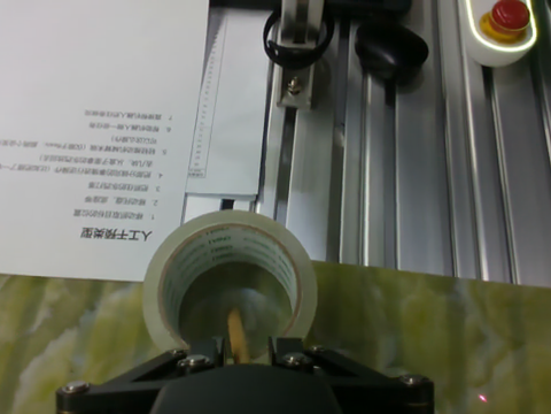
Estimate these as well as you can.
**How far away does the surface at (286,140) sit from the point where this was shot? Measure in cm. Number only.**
40.6

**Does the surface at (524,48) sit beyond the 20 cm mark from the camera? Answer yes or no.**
Yes.

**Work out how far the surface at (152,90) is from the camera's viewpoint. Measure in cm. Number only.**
42.4

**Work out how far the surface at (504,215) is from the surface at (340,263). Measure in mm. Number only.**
125

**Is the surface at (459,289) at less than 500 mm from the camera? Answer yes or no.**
Yes.

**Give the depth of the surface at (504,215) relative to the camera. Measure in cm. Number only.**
38.0

